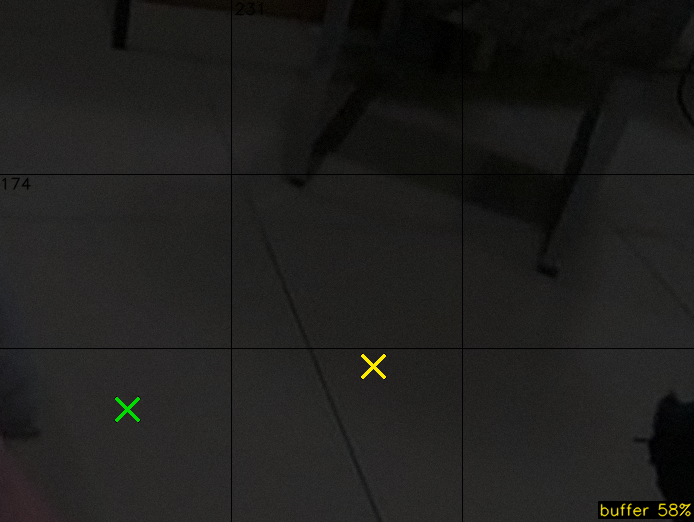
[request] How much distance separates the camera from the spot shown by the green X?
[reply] roughly 977 mm
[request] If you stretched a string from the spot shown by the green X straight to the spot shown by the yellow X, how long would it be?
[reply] roughly 278 mm
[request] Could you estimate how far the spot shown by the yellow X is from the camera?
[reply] roughly 1118 mm
